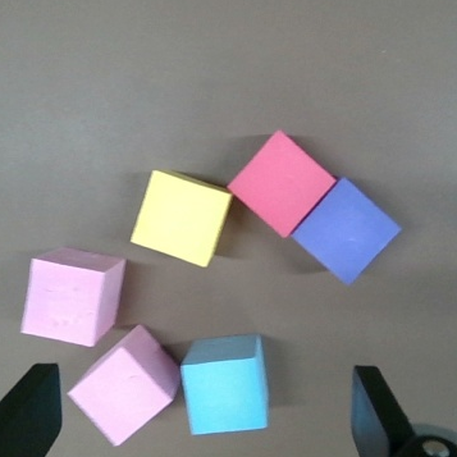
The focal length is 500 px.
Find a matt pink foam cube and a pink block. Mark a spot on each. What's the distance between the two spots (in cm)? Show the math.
Matt pink foam cube: at (282, 182), depth ≈ 38.1 cm
Pink block: at (132, 383), depth ≈ 40.1 cm
Difference in the image plane ≈ 20.1 cm
Depth difference = 40.1 - 38.1 = 2.0 cm
Distance = √(difference in the image plane² + depth difference²) = √(20.1² + 2.0²) = 20.2 cm
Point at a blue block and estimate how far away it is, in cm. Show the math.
Location: (223, 368)
Opposite edges: (219, 337), (230, 431)
Size in the image = √((230 - 219)² + (431 - 337)²) = 95 px
Physical size ≈ 7.9 cm
Distance = focal length × physical size / size in the image = 500 × 7.9 / 95 = 41.6 cm
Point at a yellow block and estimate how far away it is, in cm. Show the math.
Location: (183, 213)
Opposite edges: (142, 204), (220, 229)
Size in the image = √((220 - 142)² + (229 - 204)²) = 82 px
Physical size ≈ 6.4 cm
Distance = focal length × physical size / size in the image = 500 × 6.4 / 82 = 39.0 cm
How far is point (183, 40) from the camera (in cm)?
43.5
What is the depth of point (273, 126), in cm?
43.7
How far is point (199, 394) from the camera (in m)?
0.398
